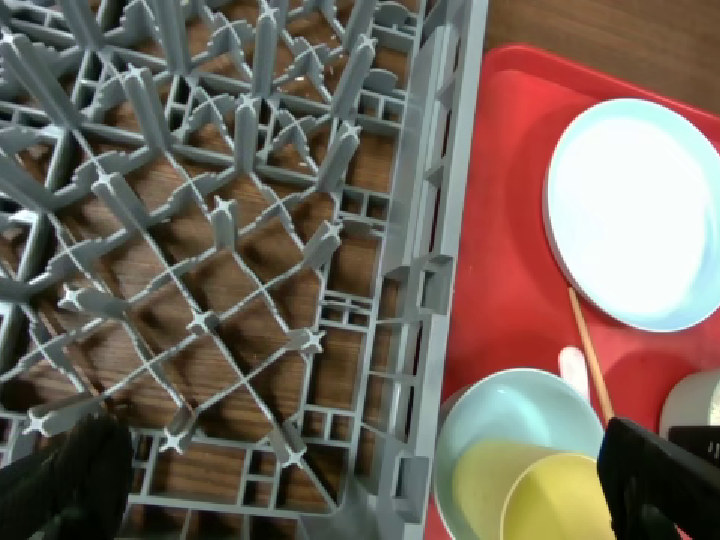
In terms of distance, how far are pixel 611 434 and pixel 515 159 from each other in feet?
1.024

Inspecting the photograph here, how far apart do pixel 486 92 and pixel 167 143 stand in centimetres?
23.7

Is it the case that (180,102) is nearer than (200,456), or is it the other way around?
(200,456)

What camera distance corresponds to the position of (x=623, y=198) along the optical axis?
38.7 centimetres

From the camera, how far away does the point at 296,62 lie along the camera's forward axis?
0.315 m

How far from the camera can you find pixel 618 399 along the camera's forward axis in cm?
36.1

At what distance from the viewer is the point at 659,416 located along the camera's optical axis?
368 millimetres

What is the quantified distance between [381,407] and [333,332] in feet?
0.184

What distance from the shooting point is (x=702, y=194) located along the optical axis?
1.314 feet

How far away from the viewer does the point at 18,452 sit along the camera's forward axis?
0.250 m

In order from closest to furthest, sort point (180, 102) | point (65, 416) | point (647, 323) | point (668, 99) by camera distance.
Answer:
1. point (65, 416)
2. point (180, 102)
3. point (647, 323)
4. point (668, 99)

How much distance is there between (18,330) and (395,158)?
0.828 feet

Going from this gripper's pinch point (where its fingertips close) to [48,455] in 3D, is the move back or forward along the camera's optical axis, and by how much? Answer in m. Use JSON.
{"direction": "back", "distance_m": 0.020}

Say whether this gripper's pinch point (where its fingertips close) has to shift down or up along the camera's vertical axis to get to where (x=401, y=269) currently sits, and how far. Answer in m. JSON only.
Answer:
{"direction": "up", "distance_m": 0.034}

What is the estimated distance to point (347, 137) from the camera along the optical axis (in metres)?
0.242

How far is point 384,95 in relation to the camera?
33.8cm

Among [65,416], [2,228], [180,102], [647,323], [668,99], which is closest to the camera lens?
[65,416]

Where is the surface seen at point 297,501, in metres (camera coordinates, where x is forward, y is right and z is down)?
(0.288, -0.037, 0.138)

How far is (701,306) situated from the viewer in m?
0.368

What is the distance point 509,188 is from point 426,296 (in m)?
0.160

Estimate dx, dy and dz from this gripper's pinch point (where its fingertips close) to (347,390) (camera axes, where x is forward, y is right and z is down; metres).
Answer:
(0.215, -0.008, 0.043)

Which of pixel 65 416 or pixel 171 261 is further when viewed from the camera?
pixel 171 261

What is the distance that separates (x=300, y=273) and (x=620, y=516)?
247 mm

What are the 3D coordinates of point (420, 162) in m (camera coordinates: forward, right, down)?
(0.291, 0.036, -0.064)

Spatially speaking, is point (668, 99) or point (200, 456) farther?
point (668, 99)

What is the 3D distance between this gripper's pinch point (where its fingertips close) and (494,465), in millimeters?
203

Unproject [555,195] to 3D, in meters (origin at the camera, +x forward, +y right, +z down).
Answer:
(0.371, 0.150, -0.057)
